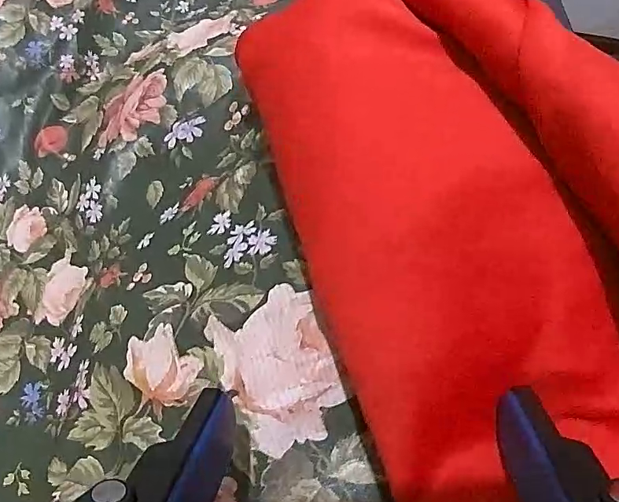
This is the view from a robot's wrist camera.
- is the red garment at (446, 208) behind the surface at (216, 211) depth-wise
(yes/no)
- No
